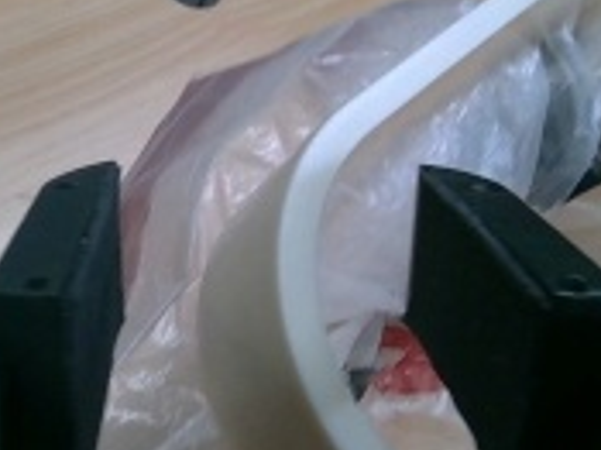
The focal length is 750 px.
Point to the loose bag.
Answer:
(197,197)

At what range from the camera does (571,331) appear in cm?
7.6

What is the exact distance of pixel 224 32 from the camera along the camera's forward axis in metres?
0.518

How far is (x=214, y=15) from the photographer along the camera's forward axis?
0.519 meters

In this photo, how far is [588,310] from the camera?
2.98 inches
